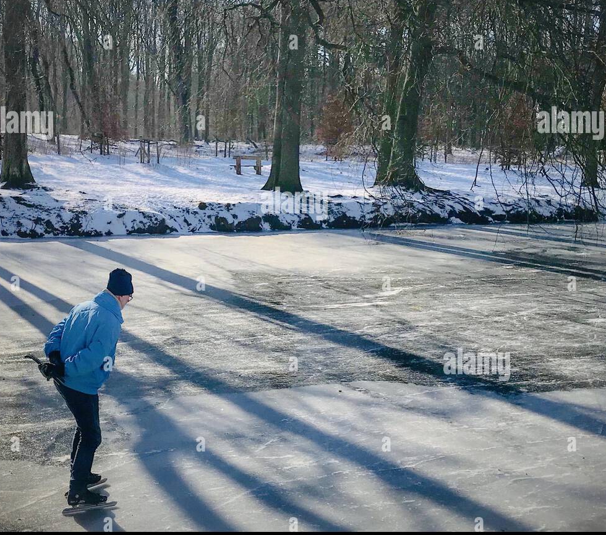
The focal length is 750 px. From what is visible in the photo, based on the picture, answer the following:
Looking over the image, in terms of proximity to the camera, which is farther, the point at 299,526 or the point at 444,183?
the point at 444,183

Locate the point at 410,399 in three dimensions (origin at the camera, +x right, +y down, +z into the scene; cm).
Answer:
(102, 124, 718)

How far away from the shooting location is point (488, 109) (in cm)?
979

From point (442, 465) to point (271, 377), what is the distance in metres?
2.51

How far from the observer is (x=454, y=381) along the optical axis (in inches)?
307

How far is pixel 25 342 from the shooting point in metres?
8.80

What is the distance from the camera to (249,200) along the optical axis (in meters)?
20.7

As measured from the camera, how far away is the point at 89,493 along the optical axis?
16.3 ft

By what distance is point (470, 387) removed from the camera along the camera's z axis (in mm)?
7615

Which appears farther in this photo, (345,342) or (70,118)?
(70,118)

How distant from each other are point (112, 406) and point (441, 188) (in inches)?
781

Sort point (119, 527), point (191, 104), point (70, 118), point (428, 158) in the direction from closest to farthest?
point (119, 527) → point (191, 104) → point (428, 158) → point (70, 118)

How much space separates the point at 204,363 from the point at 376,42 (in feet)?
17.0

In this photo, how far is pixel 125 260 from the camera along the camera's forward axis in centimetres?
1437

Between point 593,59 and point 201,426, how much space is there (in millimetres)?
6049

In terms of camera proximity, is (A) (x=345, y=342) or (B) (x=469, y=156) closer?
(A) (x=345, y=342)

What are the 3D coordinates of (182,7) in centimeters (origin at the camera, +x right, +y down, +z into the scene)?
(-222, -478, 1363)

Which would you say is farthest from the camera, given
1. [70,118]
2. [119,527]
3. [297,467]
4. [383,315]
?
[70,118]

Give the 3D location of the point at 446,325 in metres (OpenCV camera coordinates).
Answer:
(1.92, 0.77, 10.12)

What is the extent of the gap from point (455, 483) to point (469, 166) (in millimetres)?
35290

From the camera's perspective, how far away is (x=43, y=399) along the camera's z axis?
703 cm

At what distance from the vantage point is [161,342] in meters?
9.01

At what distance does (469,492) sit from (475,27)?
7024 millimetres
